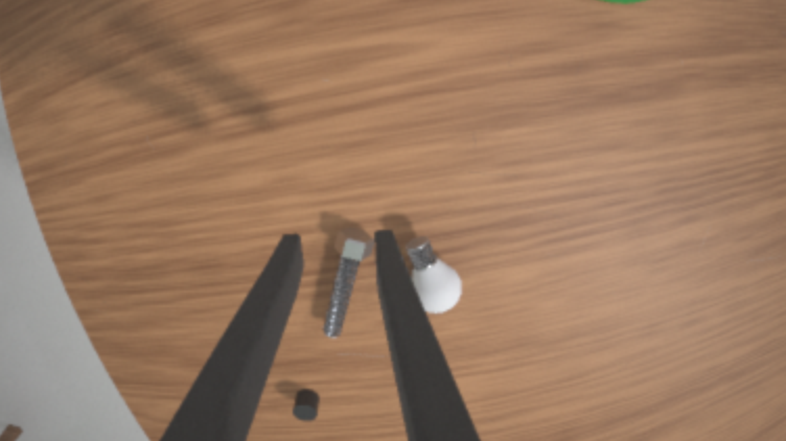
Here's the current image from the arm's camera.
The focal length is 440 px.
How much further along its pointing direction must the tool tip go to reach the level of the bulb? 0.041 m
Give me the range from the camera to the cap seen at (306,404). 0.232 m
What move do the gripper fingers need, in their own frame, to reach the bolt? right: 0.003 m; down: 0.028 m; forward: 0.048 m
